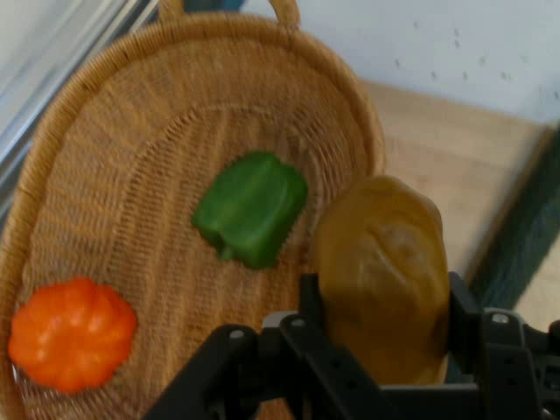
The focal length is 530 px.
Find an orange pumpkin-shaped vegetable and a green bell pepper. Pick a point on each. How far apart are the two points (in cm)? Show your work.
Orange pumpkin-shaped vegetable: at (70, 331), depth ≈ 36.0 cm
Green bell pepper: at (252, 207), depth ≈ 36.8 cm
Gap in the image plane ≈ 14.8 cm
Depth gap = 36.8 − 36.0 = 0.8 cm
Distance = √(gap in the image plane² + depth gap²) = √(14.8² + 0.8²) = 14.8 cm
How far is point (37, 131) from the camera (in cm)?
40.3
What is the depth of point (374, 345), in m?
0.16
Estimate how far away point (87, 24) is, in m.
0.56
